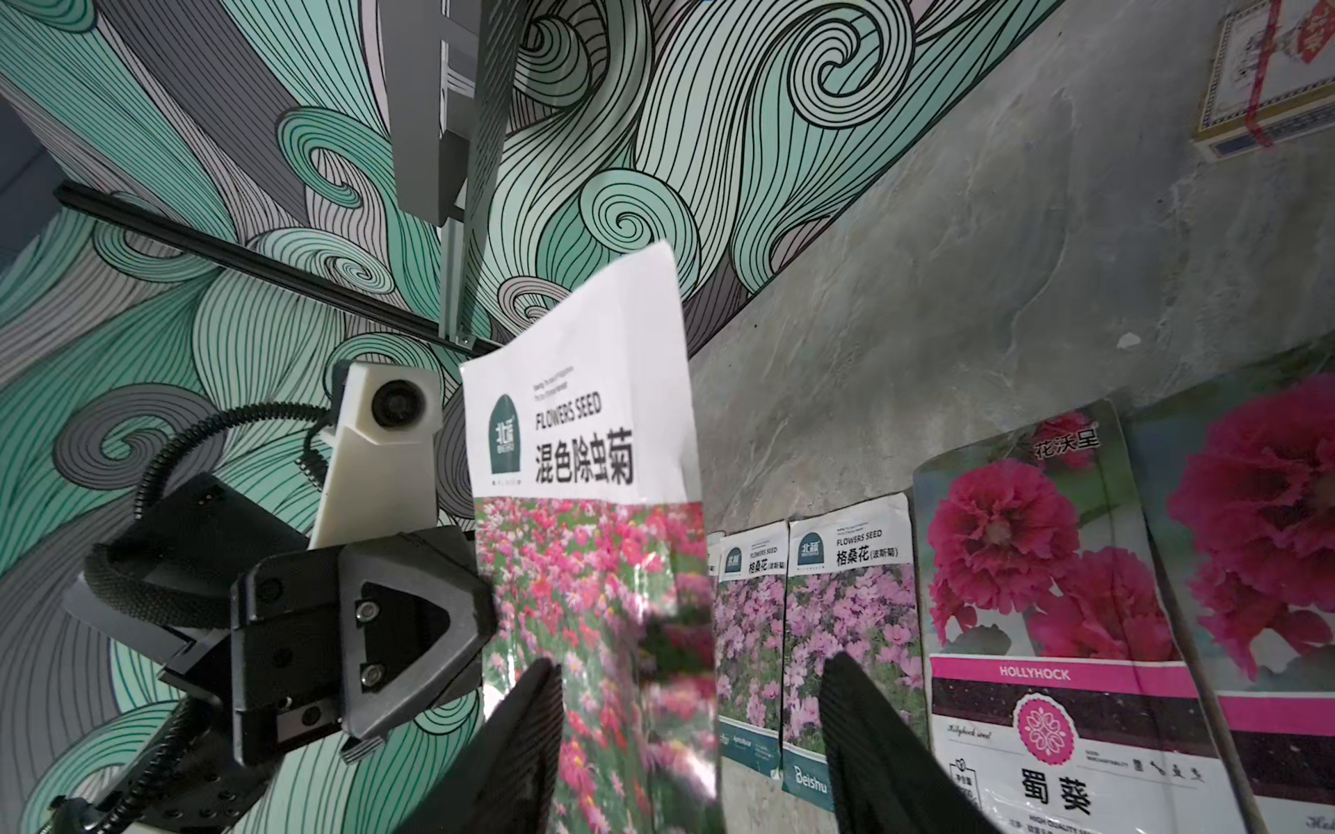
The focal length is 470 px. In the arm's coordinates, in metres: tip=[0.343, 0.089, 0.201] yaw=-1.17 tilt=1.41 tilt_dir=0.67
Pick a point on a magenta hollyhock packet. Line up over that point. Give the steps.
Magenta hollyhock packet: pixel (1073, 739)
Where the gripper would land: (682, 679)
Offset right in the image ~ -0.023 m (measured in the arm's xy plane; from this camera angle, the point appears right of the landing spot)
Offset up in the image ~ 0.018 m (measured in the arm's xy plane; from this camera angle, the point appears below the landing spot)
Image right, in the arm's axes = (cos(yaw), sin(yaw)) = (cos(-1.17), sin(-1.17)) = (0.390, -0.921)
Image up, in the arm's axes = (-sin(yaw), cos(yaw)) = (0.921, 0.390)
Move = offset right * image right + offset up * image up = -0.023 * (0.390, -0.921) + 0.018 * (0.921, 0.390) = (0.008, 0.028) m
New position = tip + move = (0.343, 0.089) + (0.008, 0.028) = (0.351, 0.117) m
Distance to move = sqrt(0.008**2 + 0.028**2) = 0.029 m
Lined up before moving (within 0.02 m)? 0.029 >= 0.02, so no
